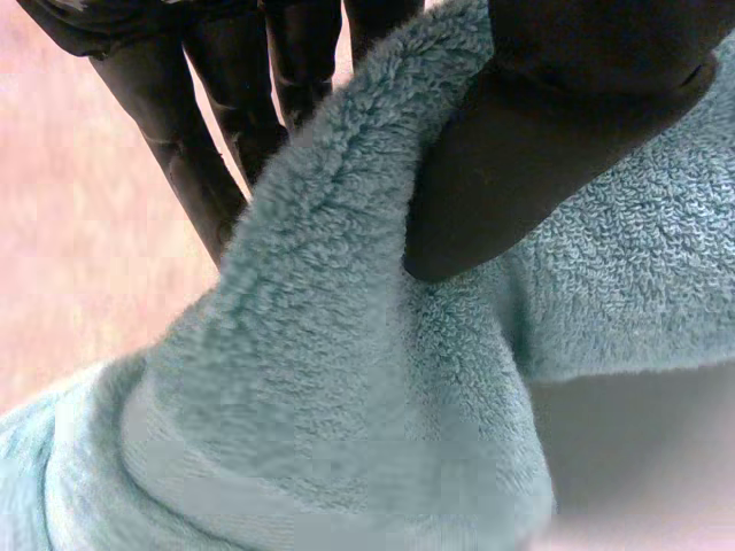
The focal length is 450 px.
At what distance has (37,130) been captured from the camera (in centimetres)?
49.2

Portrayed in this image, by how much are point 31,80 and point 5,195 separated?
12.8cm

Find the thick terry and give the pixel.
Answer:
[346,402]

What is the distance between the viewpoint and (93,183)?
1.695 feet

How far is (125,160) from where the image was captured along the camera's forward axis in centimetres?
52.7

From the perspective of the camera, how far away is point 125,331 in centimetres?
54.3

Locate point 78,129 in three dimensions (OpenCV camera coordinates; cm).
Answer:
(-32.9, -17.1, 50.7)

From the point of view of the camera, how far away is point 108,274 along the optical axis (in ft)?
1.74

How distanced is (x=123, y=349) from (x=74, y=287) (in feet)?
0.30

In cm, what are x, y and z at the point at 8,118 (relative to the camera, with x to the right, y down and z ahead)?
(-38.8, -17.3, 48.2)

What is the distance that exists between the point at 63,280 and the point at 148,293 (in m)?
0.09

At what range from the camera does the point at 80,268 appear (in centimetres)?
51.9

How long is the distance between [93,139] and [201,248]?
0.557ft

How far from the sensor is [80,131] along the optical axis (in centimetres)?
50.8

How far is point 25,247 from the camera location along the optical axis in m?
0.50
